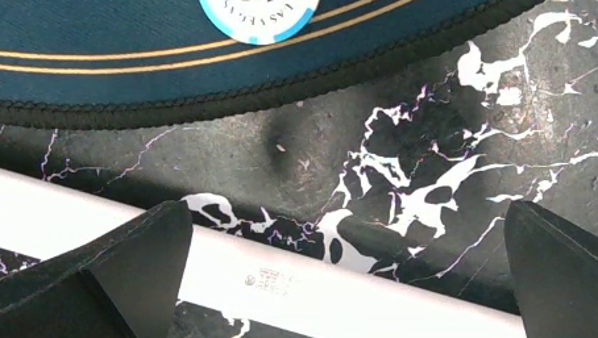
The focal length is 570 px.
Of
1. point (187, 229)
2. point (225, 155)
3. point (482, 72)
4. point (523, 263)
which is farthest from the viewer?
point (225, 155)

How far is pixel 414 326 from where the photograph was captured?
18.8 centimetres

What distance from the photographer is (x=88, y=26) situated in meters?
0.195

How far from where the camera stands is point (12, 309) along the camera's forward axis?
3.25 inches

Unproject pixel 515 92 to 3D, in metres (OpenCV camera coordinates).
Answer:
(0.072, -0.025, 0.183)

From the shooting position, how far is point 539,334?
121 millimetres

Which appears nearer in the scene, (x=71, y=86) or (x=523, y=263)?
(x=523, y=263)

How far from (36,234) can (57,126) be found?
38 millimetres

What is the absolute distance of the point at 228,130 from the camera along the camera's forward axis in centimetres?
20.3

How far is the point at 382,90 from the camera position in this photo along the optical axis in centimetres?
19.0

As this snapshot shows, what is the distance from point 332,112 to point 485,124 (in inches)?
2.05

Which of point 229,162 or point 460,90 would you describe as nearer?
point 460,90

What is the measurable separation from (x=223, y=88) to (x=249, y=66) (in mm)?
12

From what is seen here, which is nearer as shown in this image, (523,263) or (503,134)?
(523,263)

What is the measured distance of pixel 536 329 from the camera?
0.123 metres

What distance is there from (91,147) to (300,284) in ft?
0.299

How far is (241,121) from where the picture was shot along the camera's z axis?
0.201m

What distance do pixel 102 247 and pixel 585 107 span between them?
154mm

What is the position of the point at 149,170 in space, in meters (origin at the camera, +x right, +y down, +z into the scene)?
(-0.053, 0.000, 0.213)

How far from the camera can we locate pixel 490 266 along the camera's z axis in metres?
0.204

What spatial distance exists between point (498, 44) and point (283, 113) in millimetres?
76

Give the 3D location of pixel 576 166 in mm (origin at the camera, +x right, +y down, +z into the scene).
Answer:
(95, -1, 188)

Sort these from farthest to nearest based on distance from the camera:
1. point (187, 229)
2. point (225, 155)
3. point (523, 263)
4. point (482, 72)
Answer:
point (225, 155)
point (482, 72)
point (187, 229)
point (523, 263)
